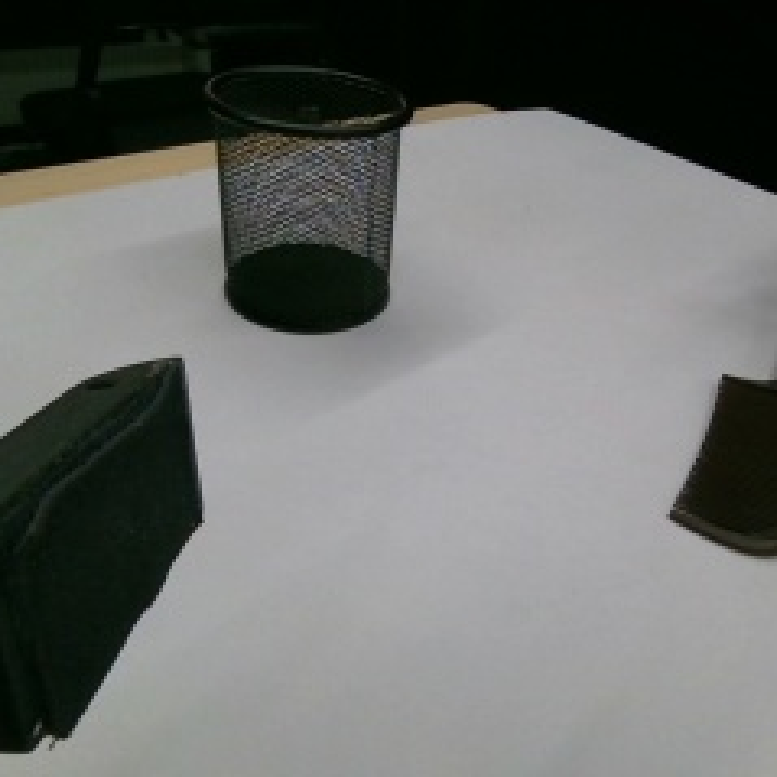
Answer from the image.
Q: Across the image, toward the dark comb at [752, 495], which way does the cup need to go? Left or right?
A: right
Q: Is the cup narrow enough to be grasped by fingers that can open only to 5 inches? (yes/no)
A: yes
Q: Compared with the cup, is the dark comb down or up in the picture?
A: down
